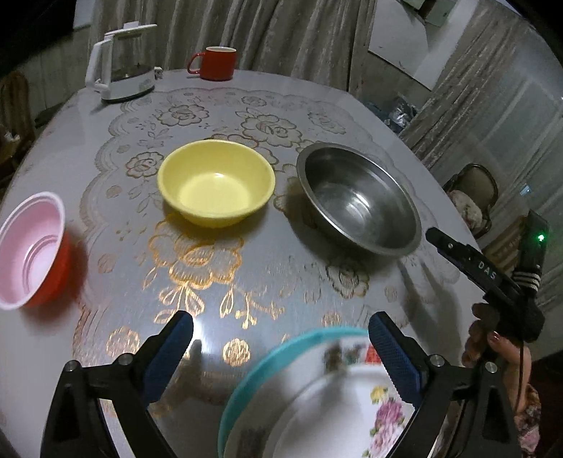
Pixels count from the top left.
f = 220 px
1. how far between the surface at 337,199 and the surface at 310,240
Roughly 9 centimeters in a straight line.
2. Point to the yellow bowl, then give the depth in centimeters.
216,183, 24 centimeters
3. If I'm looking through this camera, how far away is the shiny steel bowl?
I'd estimate 30 centimeters.
